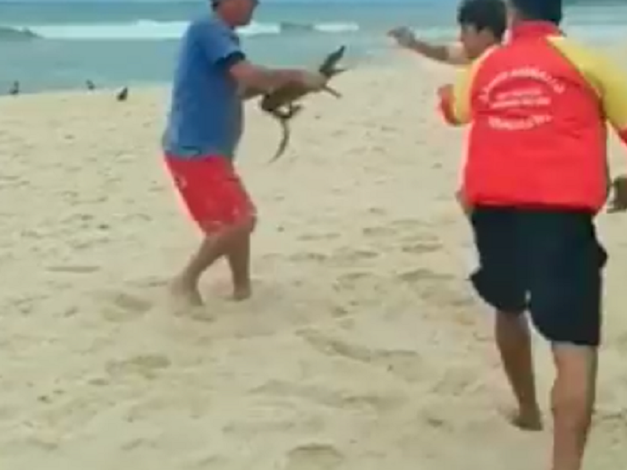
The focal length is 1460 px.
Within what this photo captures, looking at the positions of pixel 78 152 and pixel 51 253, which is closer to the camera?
pixel 51 253

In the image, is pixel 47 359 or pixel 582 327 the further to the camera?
pixel 47 359

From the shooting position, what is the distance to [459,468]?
4.59 metres

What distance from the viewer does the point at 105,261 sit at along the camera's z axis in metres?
7.26

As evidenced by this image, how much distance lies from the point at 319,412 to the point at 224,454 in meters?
0.50

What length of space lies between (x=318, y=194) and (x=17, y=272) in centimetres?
254

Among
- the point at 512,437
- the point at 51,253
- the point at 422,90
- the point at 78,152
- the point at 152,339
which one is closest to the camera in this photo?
the point at 512,437

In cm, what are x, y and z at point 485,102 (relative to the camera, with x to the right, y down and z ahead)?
(50, -39, 423)

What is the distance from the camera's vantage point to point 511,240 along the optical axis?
426 cm

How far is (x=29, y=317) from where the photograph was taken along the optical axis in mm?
6203

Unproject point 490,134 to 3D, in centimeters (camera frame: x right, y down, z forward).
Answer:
(51, -29, 421)

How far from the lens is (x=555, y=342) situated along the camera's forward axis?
4.15 m

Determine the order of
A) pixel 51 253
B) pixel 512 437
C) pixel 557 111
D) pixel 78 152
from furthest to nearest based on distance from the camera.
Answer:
1. pixel 78 152
2. pixel 51 253
3. pixel 512 437
4. pixel 557 111

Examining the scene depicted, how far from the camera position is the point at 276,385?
5.31 metres

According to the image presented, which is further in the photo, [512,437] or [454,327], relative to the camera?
[454,327]

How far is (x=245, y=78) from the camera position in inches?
230

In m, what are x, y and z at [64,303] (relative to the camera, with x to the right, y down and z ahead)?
(-1.09, 0.30, 6.42)

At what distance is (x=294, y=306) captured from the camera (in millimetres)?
6423

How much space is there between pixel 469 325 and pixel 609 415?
118 centimetres

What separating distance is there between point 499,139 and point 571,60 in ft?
1.00

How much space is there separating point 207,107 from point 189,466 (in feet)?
6.47

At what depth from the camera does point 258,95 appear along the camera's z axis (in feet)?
20.1

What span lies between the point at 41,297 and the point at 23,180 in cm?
320
